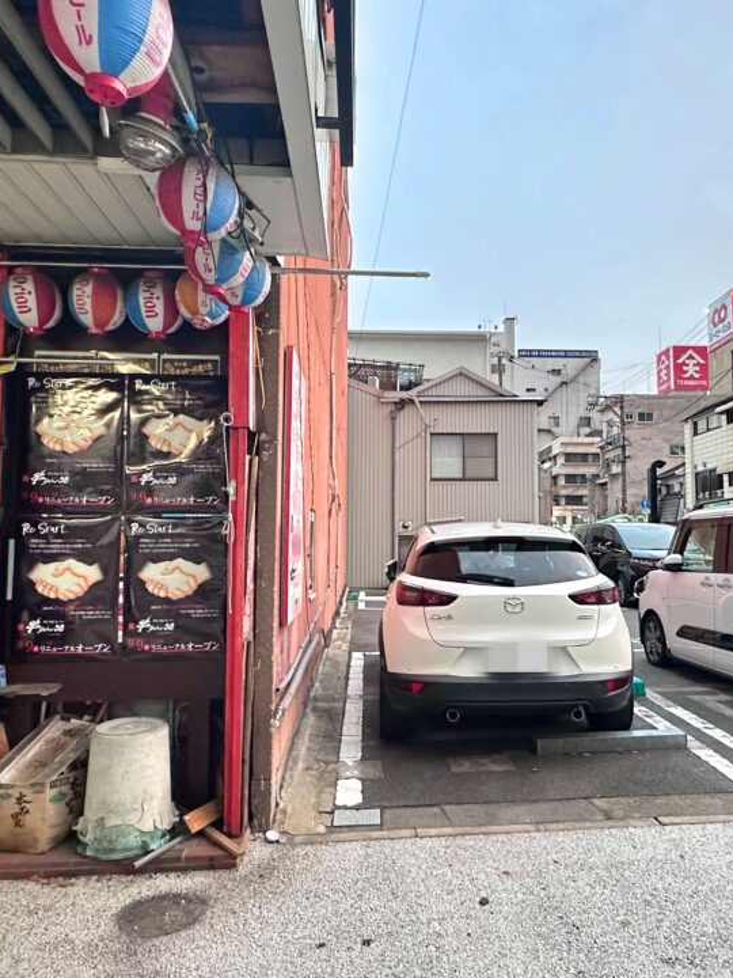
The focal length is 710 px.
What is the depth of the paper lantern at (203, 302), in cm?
368.0
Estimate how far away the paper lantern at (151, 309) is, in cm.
375.6
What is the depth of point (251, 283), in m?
3.600
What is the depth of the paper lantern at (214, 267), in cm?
314.6
